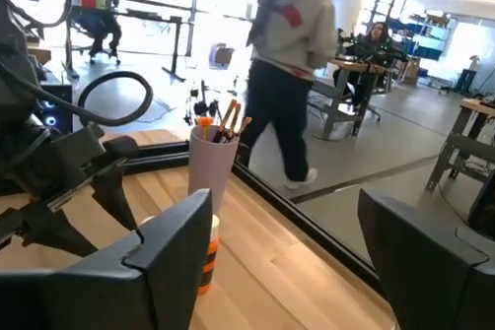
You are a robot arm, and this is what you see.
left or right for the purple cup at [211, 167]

left

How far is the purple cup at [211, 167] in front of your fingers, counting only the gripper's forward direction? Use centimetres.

about 35.5 centimetres

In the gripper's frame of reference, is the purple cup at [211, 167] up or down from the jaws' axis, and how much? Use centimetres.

14.3 centimetres down

